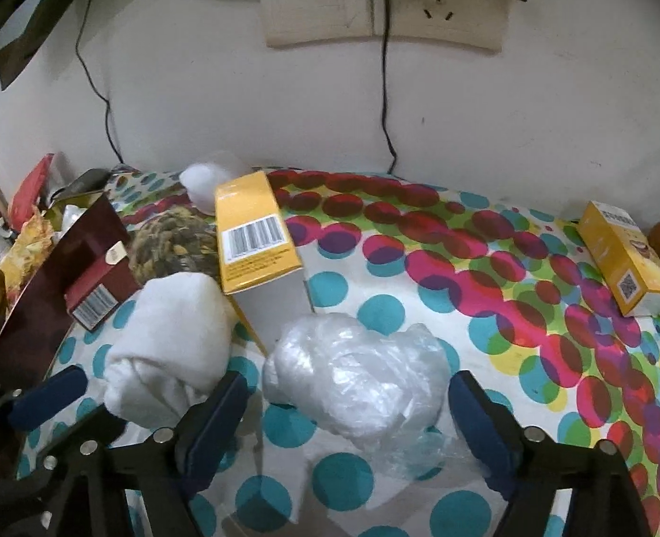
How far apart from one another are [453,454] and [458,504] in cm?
2.2

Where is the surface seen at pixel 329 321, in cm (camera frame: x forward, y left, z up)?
(10.4, 0.0, -1.9)

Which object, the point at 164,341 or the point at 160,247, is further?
the point at 160,247

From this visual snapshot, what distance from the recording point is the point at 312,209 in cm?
21.0

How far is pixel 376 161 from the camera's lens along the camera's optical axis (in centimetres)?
23.0

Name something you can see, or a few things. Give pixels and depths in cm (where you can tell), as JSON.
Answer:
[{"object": "rolled towel", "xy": [173, 344], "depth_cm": 9.7}, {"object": "long yellow box", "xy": [256, 237], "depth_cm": 11.4}, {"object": "small yellow box", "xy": [625, 258]}]

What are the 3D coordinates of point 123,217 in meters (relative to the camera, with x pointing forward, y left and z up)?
(0.261, 0.229, 0.062)

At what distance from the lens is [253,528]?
0.08 metres

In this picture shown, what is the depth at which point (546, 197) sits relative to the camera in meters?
0.18

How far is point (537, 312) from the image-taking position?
0.13m

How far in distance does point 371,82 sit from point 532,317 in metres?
0.19

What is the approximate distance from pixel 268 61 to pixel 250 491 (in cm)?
27.9

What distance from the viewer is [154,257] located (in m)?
0.13

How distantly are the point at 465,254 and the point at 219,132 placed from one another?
25.5 cm

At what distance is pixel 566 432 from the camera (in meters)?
0.08

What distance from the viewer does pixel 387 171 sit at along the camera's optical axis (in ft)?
0.77

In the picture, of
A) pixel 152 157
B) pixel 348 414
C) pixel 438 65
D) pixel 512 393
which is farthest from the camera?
pixel 152 157

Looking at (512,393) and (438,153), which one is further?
(438,153)
